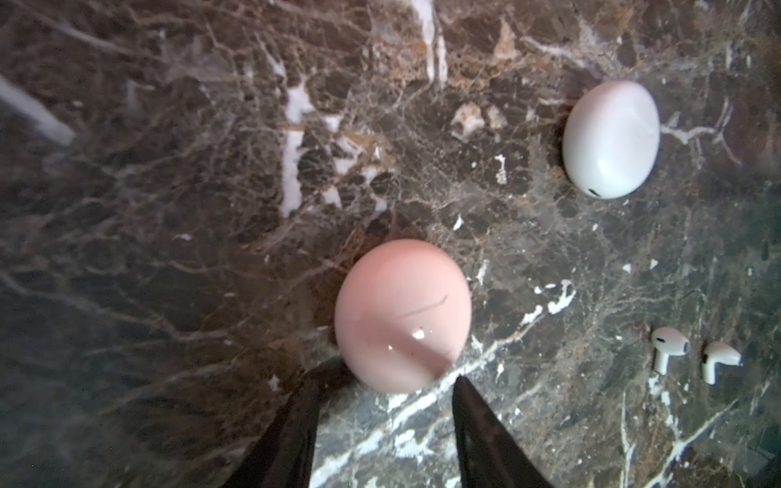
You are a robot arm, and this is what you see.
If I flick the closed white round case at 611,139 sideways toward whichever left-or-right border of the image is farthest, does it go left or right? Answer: left
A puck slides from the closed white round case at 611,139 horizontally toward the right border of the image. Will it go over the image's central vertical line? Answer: no
